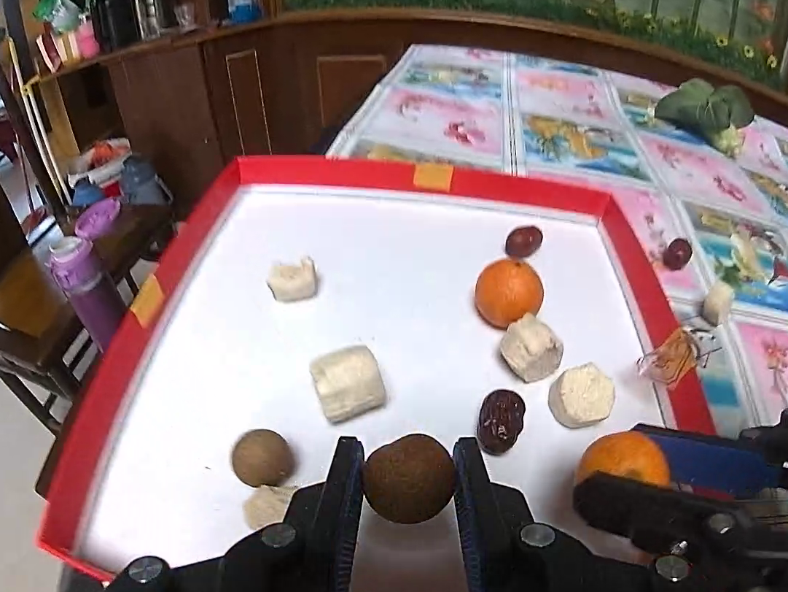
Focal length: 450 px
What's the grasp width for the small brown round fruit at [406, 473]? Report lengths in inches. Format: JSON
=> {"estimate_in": 0.9}
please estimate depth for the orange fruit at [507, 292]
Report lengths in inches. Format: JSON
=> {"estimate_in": 7.9}
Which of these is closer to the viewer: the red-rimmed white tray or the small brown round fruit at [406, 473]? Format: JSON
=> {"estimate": "small brown round fruit"}
